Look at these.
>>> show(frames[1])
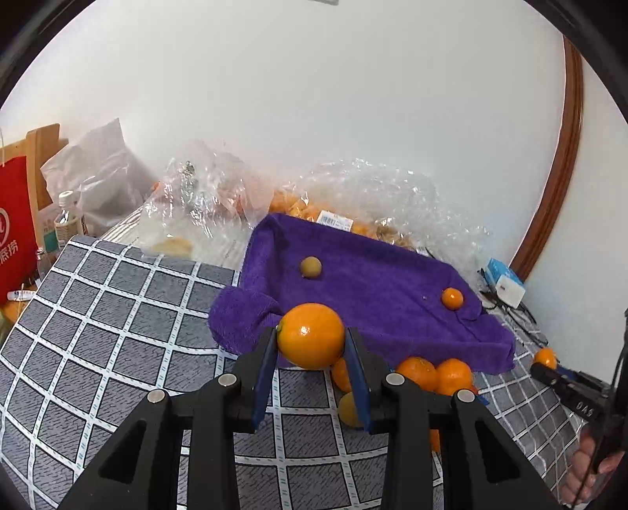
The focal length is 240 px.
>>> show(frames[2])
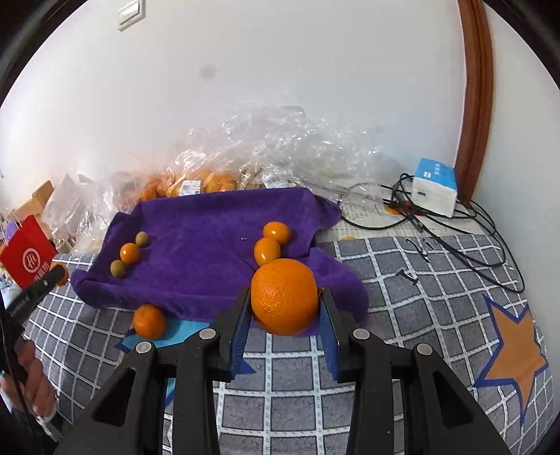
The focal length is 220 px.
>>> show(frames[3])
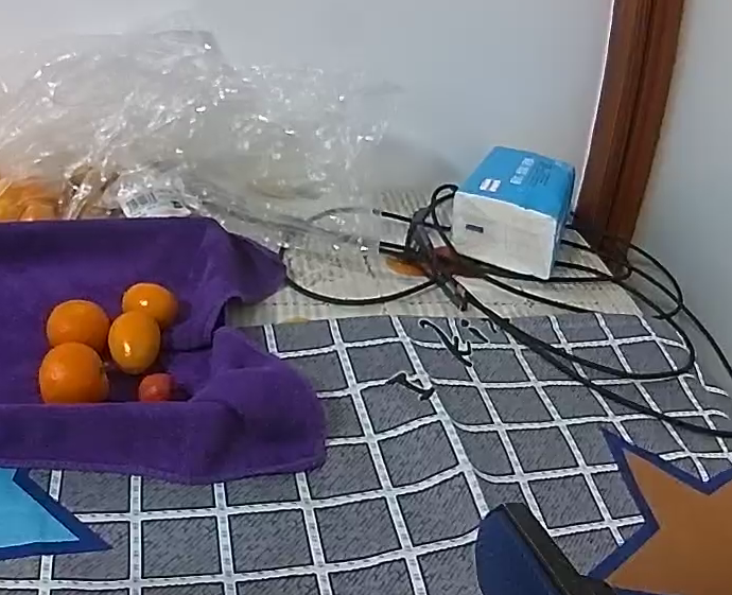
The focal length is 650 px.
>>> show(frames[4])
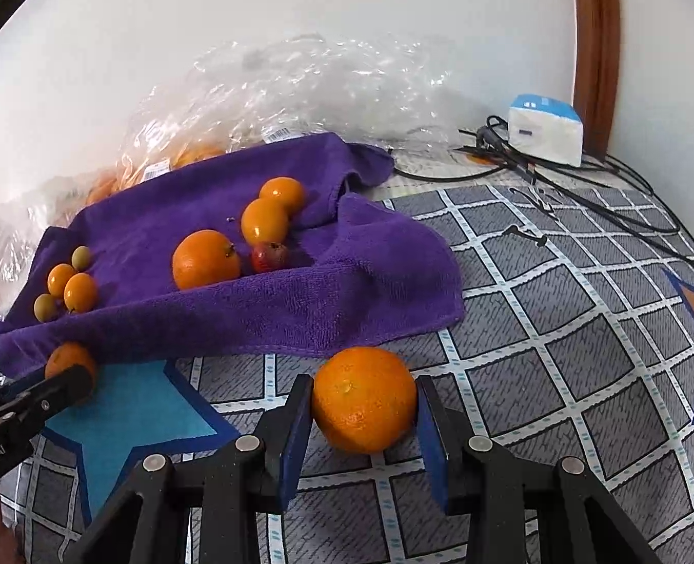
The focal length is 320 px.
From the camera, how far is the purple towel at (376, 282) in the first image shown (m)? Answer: Roughly 0.319 meters from the viewpoint.
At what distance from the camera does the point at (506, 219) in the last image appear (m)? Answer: It's about 0.193 meters away.
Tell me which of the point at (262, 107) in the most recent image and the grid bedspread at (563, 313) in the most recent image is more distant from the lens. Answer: Looks like the point at (262, 107) in the most recent image.
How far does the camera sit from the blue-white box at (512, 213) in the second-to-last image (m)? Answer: It's roughly 0.514 meters from the lens.
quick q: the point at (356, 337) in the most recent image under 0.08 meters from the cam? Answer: No
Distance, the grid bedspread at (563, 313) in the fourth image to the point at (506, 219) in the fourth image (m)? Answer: Approximately 0.084 meters.
